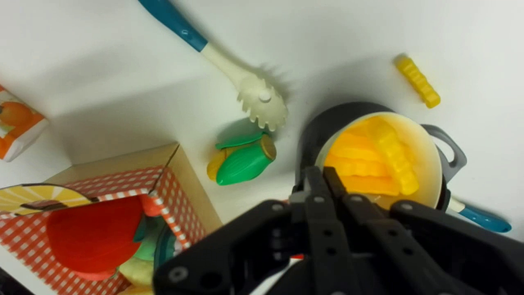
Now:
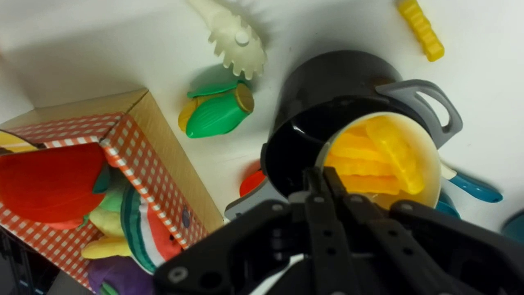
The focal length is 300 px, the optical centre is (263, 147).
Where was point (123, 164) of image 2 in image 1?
[166, 212]
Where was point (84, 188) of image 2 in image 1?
[127, 237]
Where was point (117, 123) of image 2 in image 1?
[161, 175]
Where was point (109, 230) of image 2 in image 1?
[138, 279]
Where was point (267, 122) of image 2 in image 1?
[288, 167]
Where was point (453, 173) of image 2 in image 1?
[462, 206]
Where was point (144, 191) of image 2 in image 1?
[182, 237]
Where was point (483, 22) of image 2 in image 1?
[471, 74]
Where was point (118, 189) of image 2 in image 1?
[150, 239]
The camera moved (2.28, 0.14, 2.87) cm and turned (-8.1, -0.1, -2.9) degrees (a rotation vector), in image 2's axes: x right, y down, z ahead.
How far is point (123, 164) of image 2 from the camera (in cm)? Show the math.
Match in image 1: (166, 212)
Lens distortion: small
With the camera's turn undone = (166, 212) rotated by (8.1, 0.1, 2.9) degrees = (166, 164)
Parallax in x = 166 - 123 = 43 px
Pixels from centre = 166 - 263 = -97 px
Depth = (focal length × move right - pixels from centre × move ahead) / parallax = (300 × 2.28 - (-97) × 2.87) / 43 = (684 - (-278.39)) / 43 = 962.39 / 43 = 22.4 cm
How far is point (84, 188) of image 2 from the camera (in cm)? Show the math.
Match in image 1: (127, 237)
Lens distortion: small
With the camera's turn undone = (127, 237) rotated by (8.1, 0.1, 2.9) degrees = (128, 186)
Parallax in x = 128 - 84 = 44 px
Pixels from centre = 128 - 263 = -135 px
Depth = (focal length × move right - pixels from centre × move ahead) / parallax = (300 × 2.28 - (-135) × 2.87) / 44 = (684 - (-387.45)) / 44 = 1071.45 / 44 = 24.4 cm
